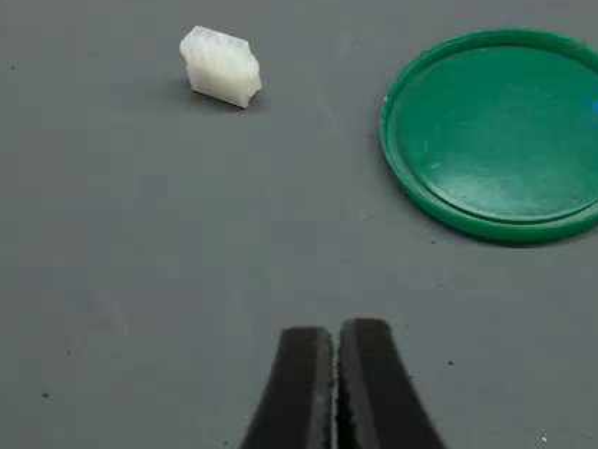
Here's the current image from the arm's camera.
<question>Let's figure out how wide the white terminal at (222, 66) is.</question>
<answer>That'd be about 3.0 cm.</answer>
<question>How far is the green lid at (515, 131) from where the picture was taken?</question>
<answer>Around 28.6 cm.</answer>
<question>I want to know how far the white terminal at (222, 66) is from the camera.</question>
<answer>It's about 30.4 cm away.</answer>
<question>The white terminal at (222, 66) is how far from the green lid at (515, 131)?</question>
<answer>They're about 10.2 cm apart.</answer>
